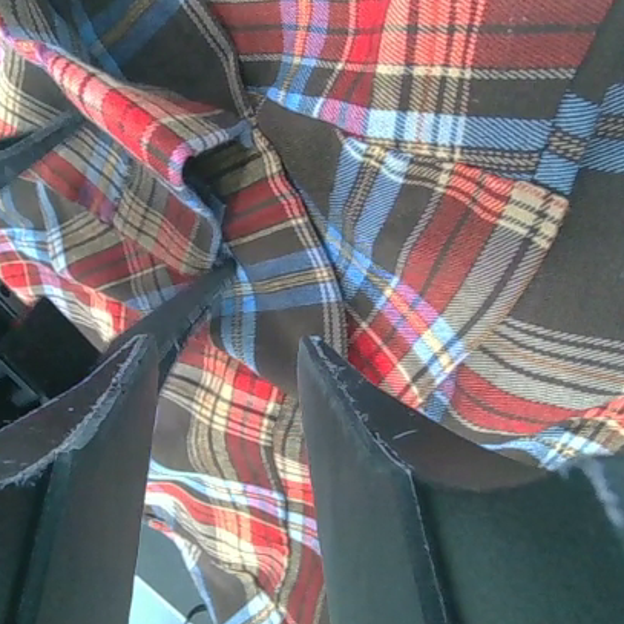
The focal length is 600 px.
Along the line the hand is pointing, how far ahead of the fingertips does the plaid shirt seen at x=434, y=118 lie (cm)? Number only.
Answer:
4.6
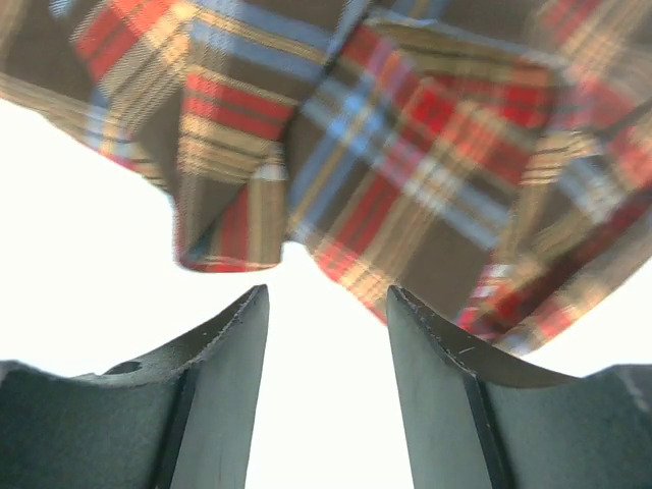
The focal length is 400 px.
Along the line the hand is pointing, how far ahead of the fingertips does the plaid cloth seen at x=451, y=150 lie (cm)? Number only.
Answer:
9.1
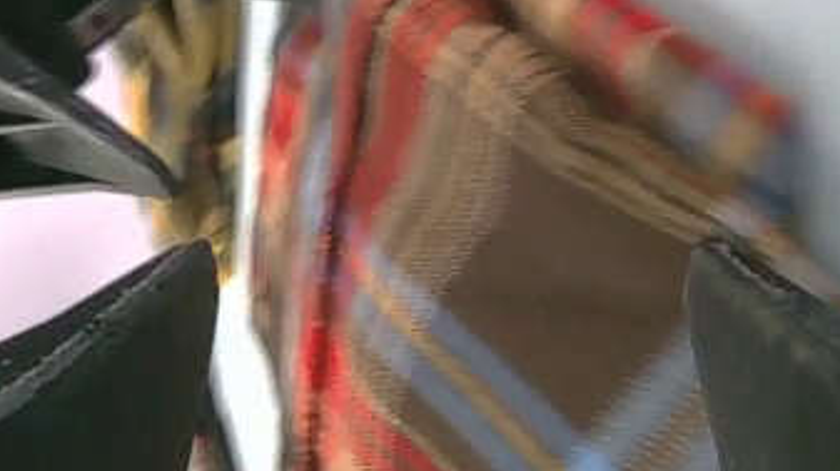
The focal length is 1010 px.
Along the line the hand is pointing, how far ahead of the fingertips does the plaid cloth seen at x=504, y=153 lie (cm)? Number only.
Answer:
3.6
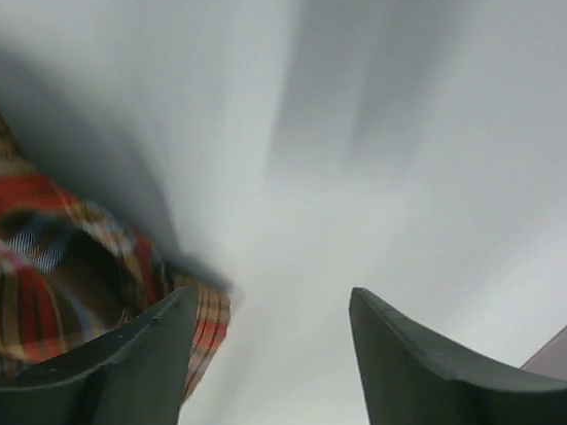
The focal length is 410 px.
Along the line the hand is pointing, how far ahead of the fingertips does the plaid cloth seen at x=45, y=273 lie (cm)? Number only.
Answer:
3.8
